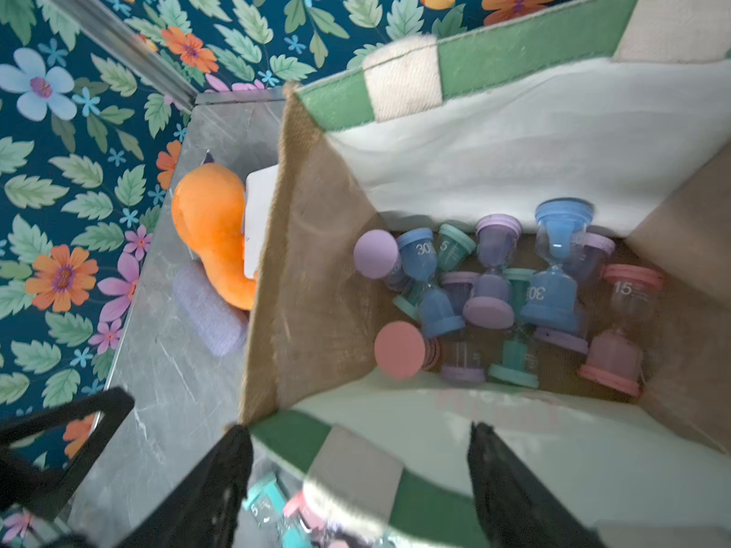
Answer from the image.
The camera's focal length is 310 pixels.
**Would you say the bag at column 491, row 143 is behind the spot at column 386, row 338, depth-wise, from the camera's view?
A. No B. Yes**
A

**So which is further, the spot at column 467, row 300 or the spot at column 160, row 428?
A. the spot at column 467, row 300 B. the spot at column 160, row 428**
B

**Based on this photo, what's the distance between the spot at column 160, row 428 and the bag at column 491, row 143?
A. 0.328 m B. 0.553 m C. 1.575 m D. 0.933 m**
B

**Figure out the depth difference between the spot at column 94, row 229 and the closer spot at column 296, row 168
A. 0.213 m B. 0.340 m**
B

